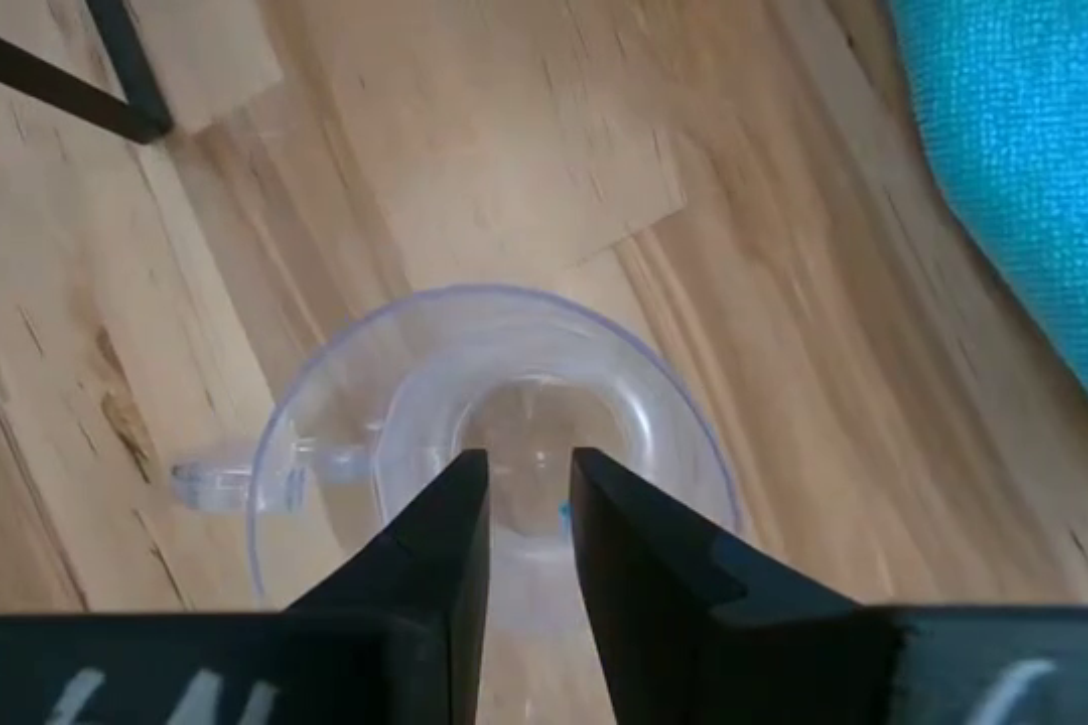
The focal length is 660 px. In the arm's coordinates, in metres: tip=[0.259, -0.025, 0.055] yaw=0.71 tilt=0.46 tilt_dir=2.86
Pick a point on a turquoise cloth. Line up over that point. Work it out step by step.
Turquoise cloth: pixel (1006, 57)
Spot straight below the gripper: (581, 439)
Gap right in the image ≈ 0.089 m
Gap up in the image ≈ 0.082 m
Image right, in the arm's axes = (cos(yaw), sin(yaw)) = (cos(0.71), sin(0.71)) = (0.758, 0.652)
Image up, in the arm's axes = (-sin(yaw), cos(yaw)) = (-0.652, 0.758)
Move = gap right × image right + gap up × image up = 0.089 × (0.758, 0.652) + 0.082 × (-0.652, 0.758) = (0.014, 0.120) m
Target = tip + move = (0.259, -0.025) + (0.014, 0.120) = (0.273, 0.095) m
Distance to move = √(0.014² + 0.120²) = 0.121 m
Lined up already (within 0.02 m)? 0.121 ≥ 0.02, so no
